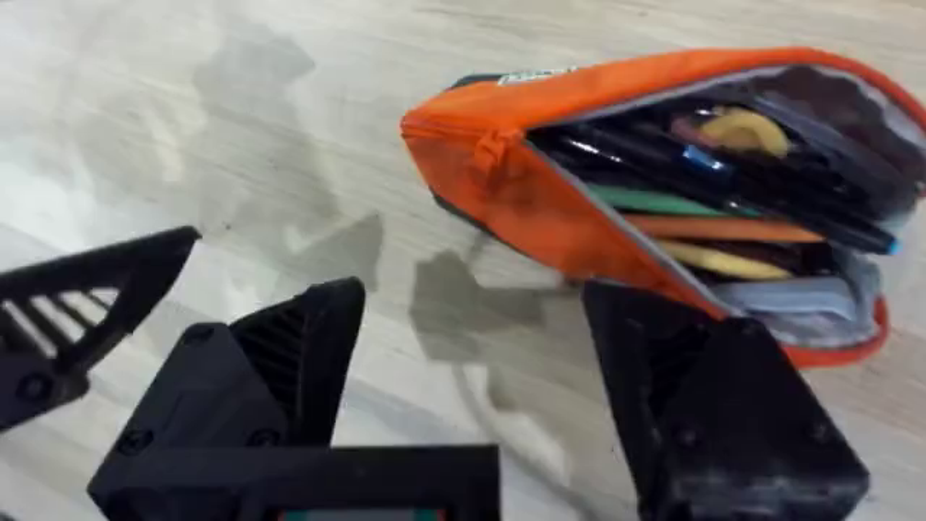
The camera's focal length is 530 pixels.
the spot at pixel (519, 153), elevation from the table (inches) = 3.8
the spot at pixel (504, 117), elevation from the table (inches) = 3.7
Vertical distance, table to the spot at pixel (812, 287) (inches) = 1.6
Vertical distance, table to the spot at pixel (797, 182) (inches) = 1.5
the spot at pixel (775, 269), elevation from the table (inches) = 1.0
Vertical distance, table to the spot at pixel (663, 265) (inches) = 3.5
